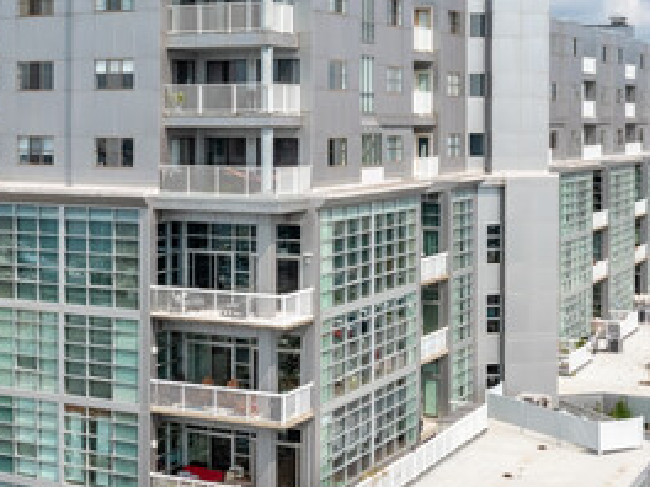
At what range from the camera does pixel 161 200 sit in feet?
114

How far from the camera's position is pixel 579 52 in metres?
69.2

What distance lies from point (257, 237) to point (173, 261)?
3007mm

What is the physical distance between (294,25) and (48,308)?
39.6 ft

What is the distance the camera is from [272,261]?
35342 mm

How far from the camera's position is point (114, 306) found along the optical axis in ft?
116

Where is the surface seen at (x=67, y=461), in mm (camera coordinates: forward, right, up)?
(36436, -8170, -6931)

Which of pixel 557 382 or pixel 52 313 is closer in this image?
pixel 52 313

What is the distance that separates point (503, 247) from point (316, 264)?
1891cm

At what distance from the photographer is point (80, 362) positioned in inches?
1422

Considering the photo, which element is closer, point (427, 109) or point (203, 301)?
point (203, 301)

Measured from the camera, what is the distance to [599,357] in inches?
2518

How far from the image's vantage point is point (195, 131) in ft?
121

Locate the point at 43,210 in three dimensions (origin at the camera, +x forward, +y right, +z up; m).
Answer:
(36.11, -9.03, 1.02)

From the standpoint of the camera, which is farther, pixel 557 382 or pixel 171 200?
pixel 557 382

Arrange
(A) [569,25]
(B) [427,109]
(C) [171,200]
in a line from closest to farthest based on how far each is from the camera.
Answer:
(C) [171,200]
(B) [427,109]
(A) [569,25]

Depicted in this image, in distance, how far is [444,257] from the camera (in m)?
47.8

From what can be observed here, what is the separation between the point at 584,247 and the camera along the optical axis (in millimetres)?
64809

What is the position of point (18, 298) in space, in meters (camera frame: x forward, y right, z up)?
(36.80, -9.98, -1.86)

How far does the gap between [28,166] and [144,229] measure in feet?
17.7

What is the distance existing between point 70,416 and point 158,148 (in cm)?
899

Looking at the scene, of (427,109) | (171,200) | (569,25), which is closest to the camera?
(171,200)

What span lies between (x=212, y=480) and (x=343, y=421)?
4836 millimetres
